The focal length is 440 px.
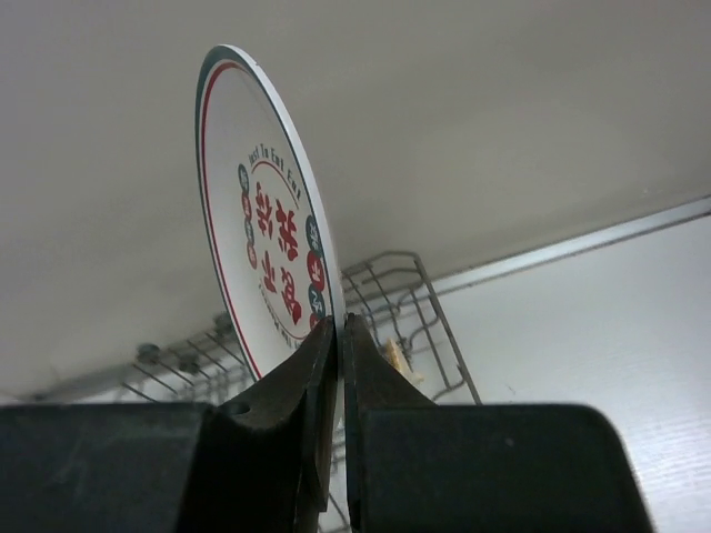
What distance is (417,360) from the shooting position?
21.11 inches

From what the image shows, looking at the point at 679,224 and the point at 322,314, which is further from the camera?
the point at 679,224

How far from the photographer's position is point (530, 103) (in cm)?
44.4

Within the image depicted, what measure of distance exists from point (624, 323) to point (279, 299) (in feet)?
1.376

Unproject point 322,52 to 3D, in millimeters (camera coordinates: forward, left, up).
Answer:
(389, 31, 193)

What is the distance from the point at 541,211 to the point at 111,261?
54.1 cm

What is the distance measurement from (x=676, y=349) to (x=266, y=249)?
0.438 m

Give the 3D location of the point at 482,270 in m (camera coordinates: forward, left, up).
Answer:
(0.588, -0.167, -0.001)

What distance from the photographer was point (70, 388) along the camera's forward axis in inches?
29.13

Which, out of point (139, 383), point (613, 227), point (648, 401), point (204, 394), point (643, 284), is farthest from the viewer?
point (139, 383)

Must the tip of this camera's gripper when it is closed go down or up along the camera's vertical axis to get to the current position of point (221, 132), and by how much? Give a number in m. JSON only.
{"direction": "up", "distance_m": 0.082}

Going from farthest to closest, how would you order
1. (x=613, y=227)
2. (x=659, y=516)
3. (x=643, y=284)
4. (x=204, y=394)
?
(x=204, y=394), (x=613, y=227), (x=643, y=284), (x=659, y=516)

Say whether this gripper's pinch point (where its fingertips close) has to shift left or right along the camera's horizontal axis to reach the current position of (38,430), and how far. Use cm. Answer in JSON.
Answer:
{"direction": "left", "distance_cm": 1.9}

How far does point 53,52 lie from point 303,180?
36.3 cm

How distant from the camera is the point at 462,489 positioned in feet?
0.097

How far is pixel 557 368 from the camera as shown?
18.54 inches

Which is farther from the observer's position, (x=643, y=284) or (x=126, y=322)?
(x=126, y=322)

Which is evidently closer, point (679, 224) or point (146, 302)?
point (679, 224)

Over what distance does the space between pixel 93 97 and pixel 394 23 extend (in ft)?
0.916

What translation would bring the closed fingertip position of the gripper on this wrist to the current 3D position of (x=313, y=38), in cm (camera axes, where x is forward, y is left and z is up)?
(23.1, 3.3, 22.1)

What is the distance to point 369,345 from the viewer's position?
0.115 metres

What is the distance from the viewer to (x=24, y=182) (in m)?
0.452

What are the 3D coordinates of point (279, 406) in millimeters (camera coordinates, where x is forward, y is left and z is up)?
(76, 14, -24)

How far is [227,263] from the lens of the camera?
0.800 ft

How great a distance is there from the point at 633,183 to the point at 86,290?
711mm

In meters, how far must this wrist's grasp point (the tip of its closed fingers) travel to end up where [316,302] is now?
0.032

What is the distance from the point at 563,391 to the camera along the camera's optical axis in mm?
453
